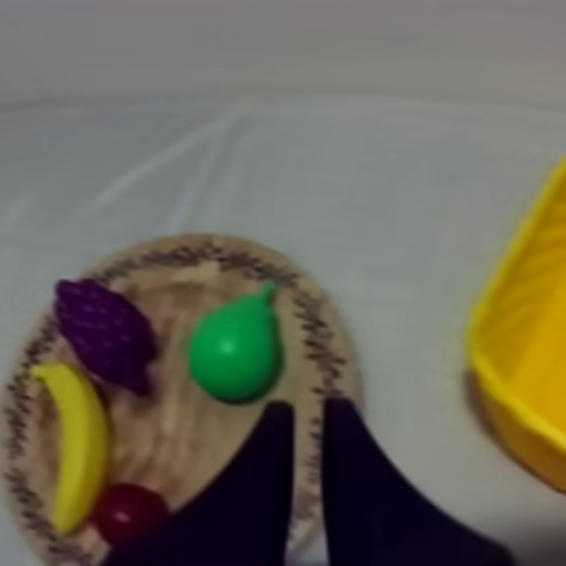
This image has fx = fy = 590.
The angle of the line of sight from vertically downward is 35 degrees.
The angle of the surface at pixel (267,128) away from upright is 90 degrees.
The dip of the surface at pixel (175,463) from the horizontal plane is 2 degrees.
